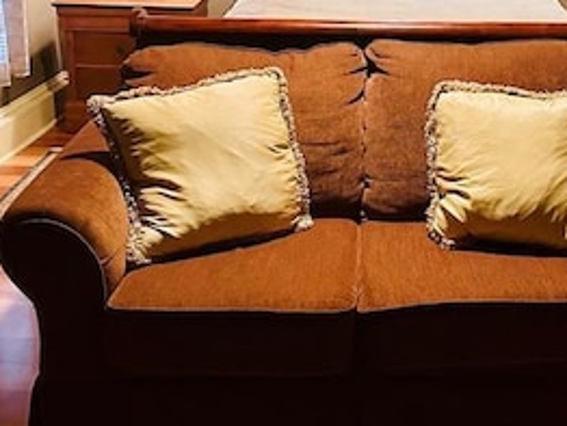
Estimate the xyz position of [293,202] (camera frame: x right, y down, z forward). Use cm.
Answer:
(3, -3, 249)

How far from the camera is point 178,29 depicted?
113 inches

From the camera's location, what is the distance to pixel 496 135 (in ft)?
7.77

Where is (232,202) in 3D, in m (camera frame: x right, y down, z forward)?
(-0.12, -0.03, 2.40)

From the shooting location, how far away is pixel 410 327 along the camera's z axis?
2.16m

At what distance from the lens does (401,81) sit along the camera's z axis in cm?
262

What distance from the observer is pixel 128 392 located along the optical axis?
231cm

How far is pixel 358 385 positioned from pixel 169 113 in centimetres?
77

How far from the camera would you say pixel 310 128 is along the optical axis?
2.60 metres

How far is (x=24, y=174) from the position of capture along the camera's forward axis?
4469 mm

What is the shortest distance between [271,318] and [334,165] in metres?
0.57

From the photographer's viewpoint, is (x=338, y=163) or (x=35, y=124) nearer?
(x=338, y=163)

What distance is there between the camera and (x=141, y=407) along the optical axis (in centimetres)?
232

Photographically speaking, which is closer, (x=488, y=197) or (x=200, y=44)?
(x=488, y=197)

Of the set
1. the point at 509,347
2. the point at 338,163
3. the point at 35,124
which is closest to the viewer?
the point at 509,347

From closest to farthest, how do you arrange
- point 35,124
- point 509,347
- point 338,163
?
point 509,347 → point 338,163 → point 35,124

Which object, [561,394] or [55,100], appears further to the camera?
[55,100]

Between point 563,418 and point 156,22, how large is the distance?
1.53 meters

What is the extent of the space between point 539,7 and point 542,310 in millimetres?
2358

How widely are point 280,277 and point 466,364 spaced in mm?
449

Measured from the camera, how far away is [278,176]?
2.46 meters

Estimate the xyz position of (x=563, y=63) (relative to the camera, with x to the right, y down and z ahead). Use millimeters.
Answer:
(739, -391, 2562)

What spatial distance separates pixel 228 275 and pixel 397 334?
401mm
